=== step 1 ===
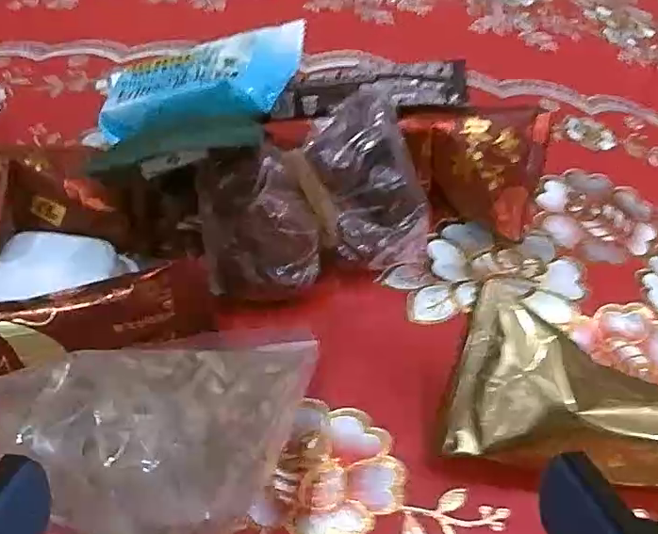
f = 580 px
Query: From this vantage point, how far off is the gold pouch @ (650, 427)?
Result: approx. 5 inches
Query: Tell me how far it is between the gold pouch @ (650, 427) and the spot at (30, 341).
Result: approx. 7 inches
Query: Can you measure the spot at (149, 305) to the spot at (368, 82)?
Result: approx. 4 inches
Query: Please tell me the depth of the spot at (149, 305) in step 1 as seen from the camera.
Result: approx. 6 inches
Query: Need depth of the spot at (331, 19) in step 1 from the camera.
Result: approx. 13 inches
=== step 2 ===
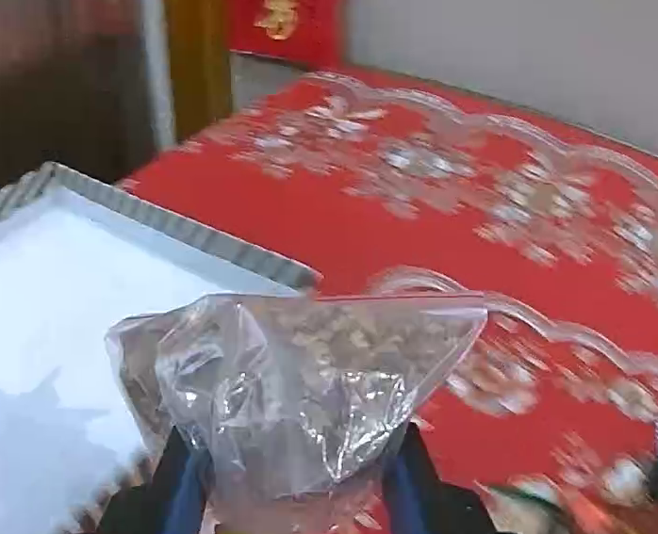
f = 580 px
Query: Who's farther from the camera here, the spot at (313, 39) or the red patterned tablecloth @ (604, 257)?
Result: the spot at (313, 39)
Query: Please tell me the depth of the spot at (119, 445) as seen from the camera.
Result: approx. 10 inches
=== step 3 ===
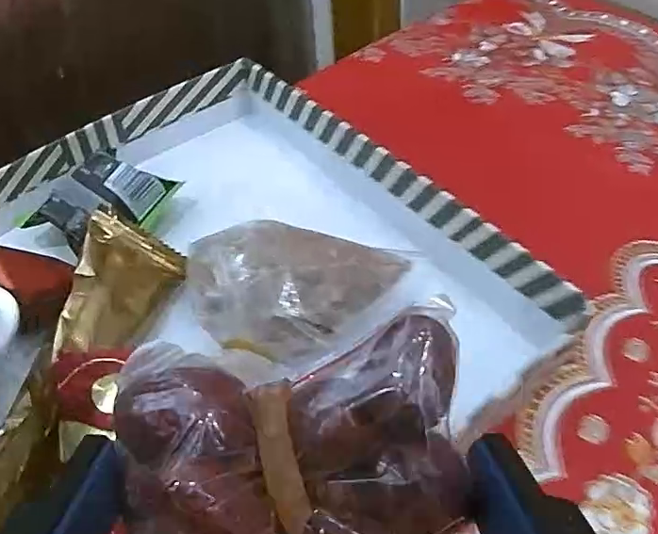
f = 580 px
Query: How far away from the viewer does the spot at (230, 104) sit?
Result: approx. 12 inches
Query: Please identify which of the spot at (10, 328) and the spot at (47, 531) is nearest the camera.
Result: the spot at (47, 531)
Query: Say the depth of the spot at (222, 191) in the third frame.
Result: approx. 11 inches
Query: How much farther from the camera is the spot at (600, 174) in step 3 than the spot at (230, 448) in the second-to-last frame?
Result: 7 inches
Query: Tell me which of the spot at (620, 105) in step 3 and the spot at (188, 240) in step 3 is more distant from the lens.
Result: the spot at (620, 105) in step 3
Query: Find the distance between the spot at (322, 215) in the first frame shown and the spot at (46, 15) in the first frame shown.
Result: approx. 11 inches
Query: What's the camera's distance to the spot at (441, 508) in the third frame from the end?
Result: approx. 6 inches
